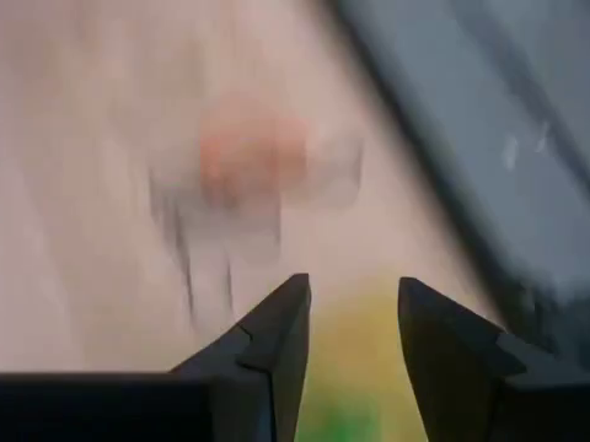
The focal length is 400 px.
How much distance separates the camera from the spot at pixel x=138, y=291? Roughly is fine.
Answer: Roughly 26 cm.
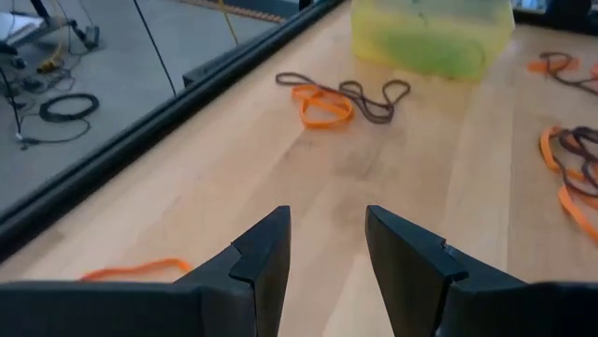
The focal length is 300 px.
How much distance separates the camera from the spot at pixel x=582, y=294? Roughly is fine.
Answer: Roughly 3 cm.
